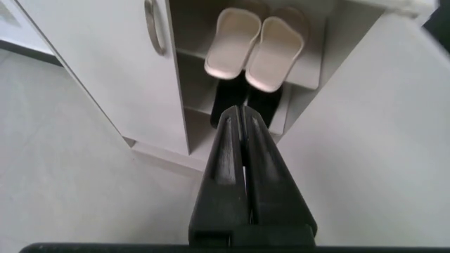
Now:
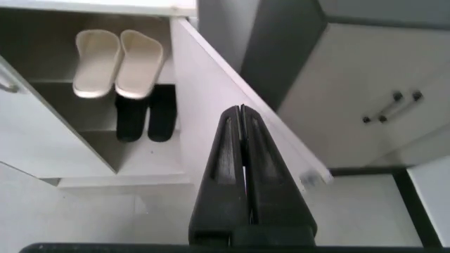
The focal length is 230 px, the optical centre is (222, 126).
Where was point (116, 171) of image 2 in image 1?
[190, 152]
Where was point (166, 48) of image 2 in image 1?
[305, 46]
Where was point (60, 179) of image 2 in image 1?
[136, 142]
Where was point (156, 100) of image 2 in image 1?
[258, 96]
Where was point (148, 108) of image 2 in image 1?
[246, 102]
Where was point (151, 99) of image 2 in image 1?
[254, 93]
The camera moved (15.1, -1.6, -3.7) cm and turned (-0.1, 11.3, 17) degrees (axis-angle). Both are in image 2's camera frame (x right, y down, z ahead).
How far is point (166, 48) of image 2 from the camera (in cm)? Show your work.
Match in image 1: (305, 46)
Lens distortion: small
Corrected for the turn = (305, 46) rotated by (0.1, -11.3, -17) degrees = (232, 35)
Parallax in x = 232 - 166 = 66 px
Pixels from centre = 232 - 222 = 10 px
Depth = (focal length * move right - pixels from centre * move ahead) / parallax = (230 * 15.1 - 10 * (-3.7)) / 66 = (3473 - (-37)) / 66 = 3510 / 66 = 53.2 cm
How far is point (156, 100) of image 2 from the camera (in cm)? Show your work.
Match in image 1: (258, 96)
Lens distortion: small
Corrected for the turn = (258, 96) rotated by (0.1, -11.3, -17) degrees = (203, 93)
Parallax in x = 203 - 156 = 47 px
Pixels from centre = 203 - 222 = -19 px
Depth = (focal length * move right - pixels from centre * move ahead) / parallax = (230 * 15.1 - (-19) * (-3.7)) / 47 = (3473 - 70.3) / 47 = 3402.7 / 47 = 72.4 cm
